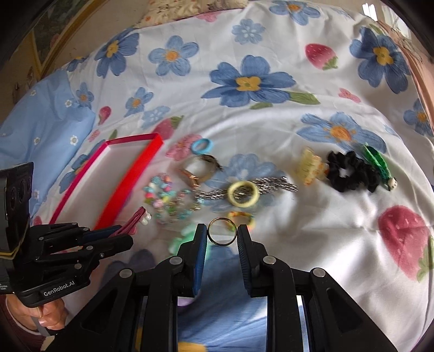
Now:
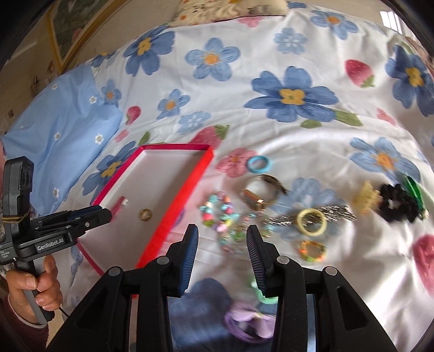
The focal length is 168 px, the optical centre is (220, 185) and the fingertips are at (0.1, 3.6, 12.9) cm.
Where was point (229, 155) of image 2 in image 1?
[177, 142]
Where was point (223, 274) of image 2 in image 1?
[154, 245]
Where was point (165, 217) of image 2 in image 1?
[110, 201]
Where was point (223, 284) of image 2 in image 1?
[153, 253]
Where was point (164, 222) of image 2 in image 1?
[109, 206]
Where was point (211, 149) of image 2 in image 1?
[160, 137]
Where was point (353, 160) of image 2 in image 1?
[301, 134]
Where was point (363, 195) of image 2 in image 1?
[303, 163]
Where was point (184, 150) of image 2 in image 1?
[138, 141]
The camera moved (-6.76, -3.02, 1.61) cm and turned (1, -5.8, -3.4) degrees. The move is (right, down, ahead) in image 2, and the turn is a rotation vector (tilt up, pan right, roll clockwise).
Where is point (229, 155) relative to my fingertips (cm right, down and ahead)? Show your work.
Match in image 1: (177, 142)
Lens distortion: small
Without the rotation = (177, 142) rotated by (-1, 5.8, 3.4) degrees = (197, 144)
Parallax in x = 197 - 229 = -32 px
Pixels from centre = 197 - 220 = -23 px
Depth = (focal length * move right - pixels from centre * move ahead) / parallax = (168 * (-6.76) - (-23) * 1.61) / (-32) = (-1135.68 - (-37.03)) / (-32) = -1098.65 / (-32) = 34.3 cm
Right of the camera = (x - centre x) * depth / focal length = (229 - 220) * 34.3 / 168 = 1.8 cm
Down from the camera = (y - centre y) * depth / focal length = (155 - 185) * 34.3 / 168 = -6.1 cm
From the fingertips = (right, down, depth) - fingertips = (1.8, -6.1, 34.3) - (0.1, 3.6, 12.9) = (1.7, -9.7, 21.4) cm
Between the fingers? no
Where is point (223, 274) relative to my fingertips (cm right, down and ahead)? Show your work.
Match in image 1: (154, 245)
Lens distortion: too large to triangulate
Depth by eye ~ 16.9 cm
Right of the camera ~ 0.3 cm
Down from the camera ~ 10.1 cm
From the fingertips = (right, down, depth) - fingertips = (0.3, 10.1, 16.9) - (0.1, 3.6, 12.9) = (0.2, 6.5, 4.0) cm
Between the fingers? no
